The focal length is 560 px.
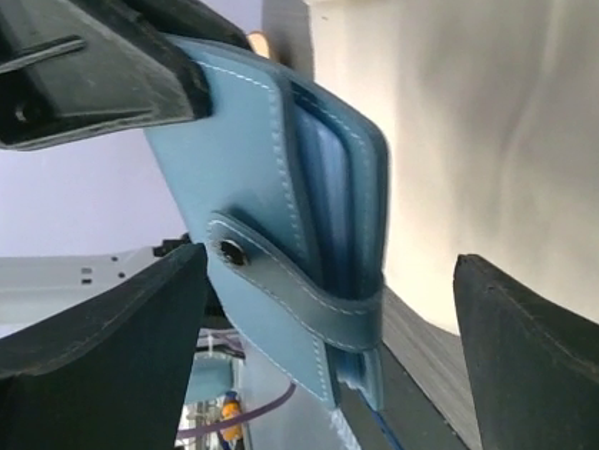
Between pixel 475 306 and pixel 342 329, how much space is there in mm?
31

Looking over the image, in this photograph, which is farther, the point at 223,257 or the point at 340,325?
the point at 223,257

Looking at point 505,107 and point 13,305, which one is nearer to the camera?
point 505,107

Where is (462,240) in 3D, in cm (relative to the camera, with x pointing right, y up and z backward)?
(6.8, -0.6, -23.1)

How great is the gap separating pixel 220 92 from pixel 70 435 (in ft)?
0.249

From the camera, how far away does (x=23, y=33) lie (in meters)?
0.154

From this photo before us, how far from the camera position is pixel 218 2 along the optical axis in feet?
2.503

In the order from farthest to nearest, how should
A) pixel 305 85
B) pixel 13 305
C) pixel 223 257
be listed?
pixel 13 305 → pixel 223 257 → pixel 305 85

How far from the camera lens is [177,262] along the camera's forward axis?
12.6cm

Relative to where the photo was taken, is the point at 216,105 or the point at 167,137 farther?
the point at 167,137

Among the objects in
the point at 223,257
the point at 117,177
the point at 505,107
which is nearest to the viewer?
the point at 223,257

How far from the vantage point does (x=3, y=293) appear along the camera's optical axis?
0.476 metres

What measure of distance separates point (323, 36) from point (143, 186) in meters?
0.591

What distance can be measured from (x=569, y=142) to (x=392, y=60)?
0.087 metres

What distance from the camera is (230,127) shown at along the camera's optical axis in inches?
5.01

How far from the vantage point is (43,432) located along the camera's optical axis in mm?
68

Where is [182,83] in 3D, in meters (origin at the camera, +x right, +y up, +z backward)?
(-0.026, 0.032, -0.125)

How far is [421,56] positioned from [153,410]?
0.168 meters

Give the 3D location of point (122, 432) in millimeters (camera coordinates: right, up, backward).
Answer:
(-27, -32, -91)

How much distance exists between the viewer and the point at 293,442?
26.30 inches

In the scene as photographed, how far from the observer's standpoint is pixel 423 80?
0.220m

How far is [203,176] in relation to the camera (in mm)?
147

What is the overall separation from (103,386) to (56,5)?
9.8cm
